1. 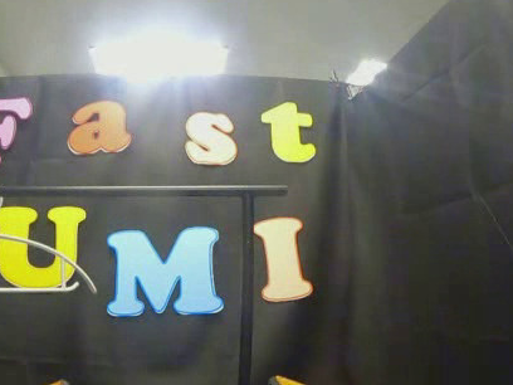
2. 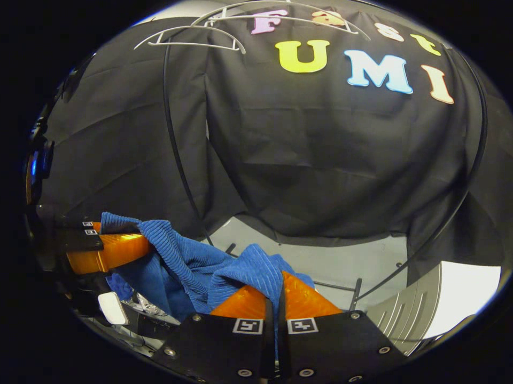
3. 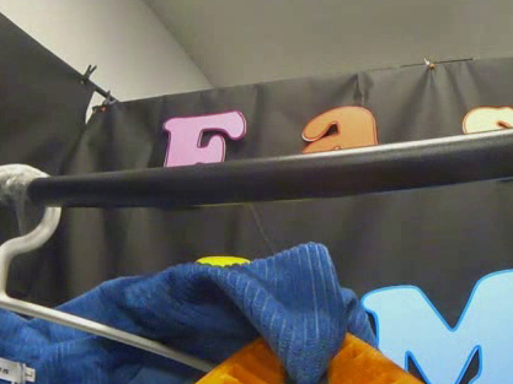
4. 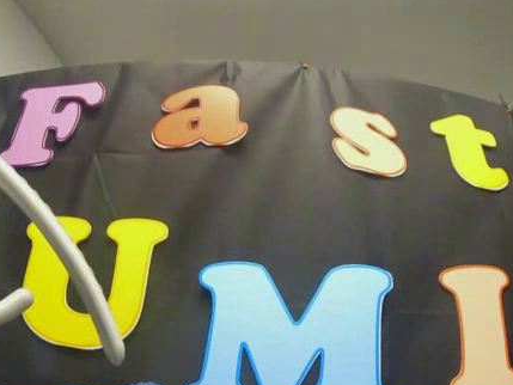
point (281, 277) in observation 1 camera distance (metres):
1.21
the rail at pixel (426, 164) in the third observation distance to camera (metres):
0.12
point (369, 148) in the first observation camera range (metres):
1.31
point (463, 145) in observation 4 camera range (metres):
0.88
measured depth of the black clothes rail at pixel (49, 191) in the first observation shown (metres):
0.54
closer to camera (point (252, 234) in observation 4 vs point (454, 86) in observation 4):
point (252, 234) in observation 4
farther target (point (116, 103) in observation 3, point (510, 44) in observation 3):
point (510, 44) in observation 3
